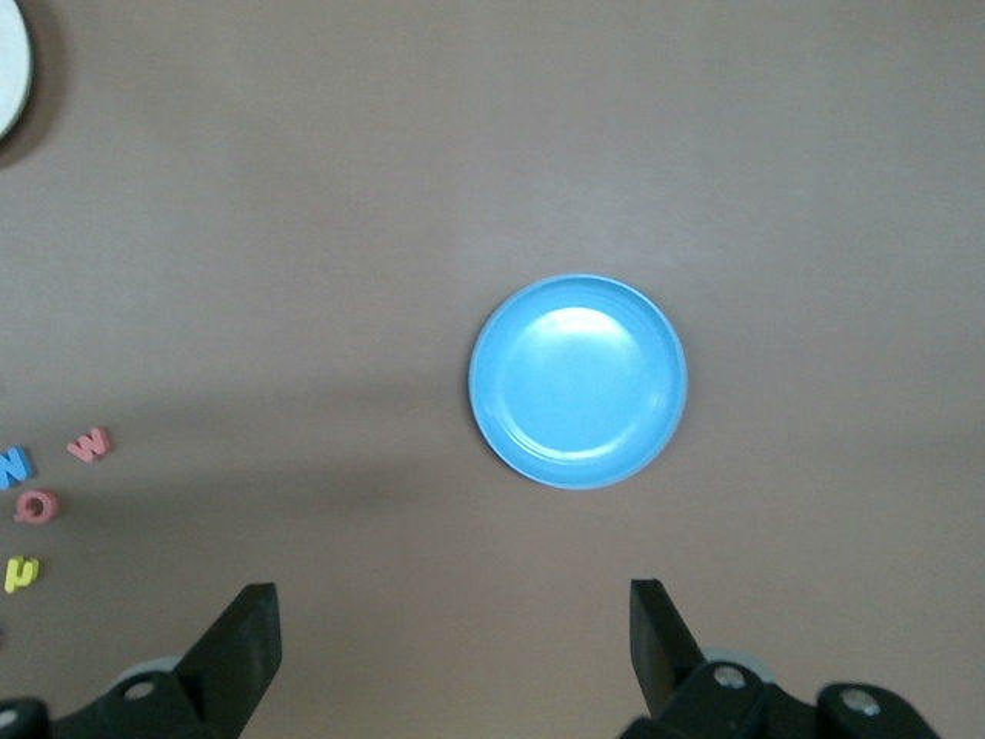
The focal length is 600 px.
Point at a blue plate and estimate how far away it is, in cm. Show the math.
Position in the image: (579, 370)
Edge pixels: (470, 381), (685, 381)
Size in the image = 685 - 470 = 215 px
Real size: about 19.7 cm
Depth = focal length * real size / size in the image = 600 * 19.7 / 215 = 55.0 cm
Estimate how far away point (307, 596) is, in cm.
58.7
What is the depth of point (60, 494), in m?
0.572
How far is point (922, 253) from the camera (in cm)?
55.5
